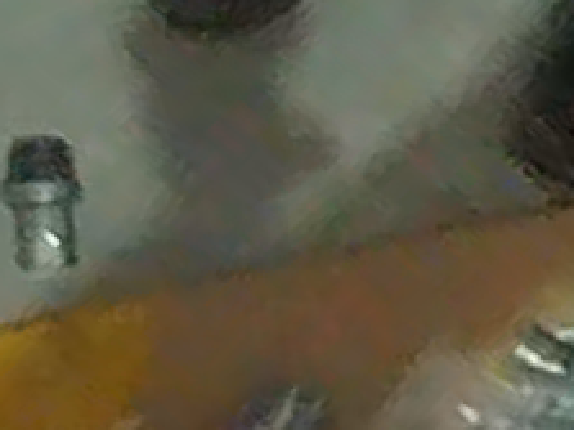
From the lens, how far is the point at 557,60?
0.84 metres

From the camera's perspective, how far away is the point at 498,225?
2.711ft

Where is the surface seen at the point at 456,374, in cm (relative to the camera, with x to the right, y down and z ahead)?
(8.6, 8.1, 81.4)

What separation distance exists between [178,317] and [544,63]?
234mm

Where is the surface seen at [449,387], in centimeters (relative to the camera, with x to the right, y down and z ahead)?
(8.2, 8.7, 81.2)

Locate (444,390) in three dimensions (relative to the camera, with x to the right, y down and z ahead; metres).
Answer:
(0.079, 0.089, 0.812)

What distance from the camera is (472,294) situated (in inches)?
32.31

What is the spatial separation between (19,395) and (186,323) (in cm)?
9.3

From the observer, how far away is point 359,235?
83.2 centimetres

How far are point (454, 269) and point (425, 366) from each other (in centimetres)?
5.2

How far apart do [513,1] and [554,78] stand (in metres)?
0.05

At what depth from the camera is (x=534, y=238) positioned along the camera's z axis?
2.706 feet

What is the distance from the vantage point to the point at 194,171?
844 mm

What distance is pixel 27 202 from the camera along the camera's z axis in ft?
2.66

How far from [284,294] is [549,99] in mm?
172

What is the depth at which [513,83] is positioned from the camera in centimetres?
84.4

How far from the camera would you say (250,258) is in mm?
831

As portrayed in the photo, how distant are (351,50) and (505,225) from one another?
12.7cm
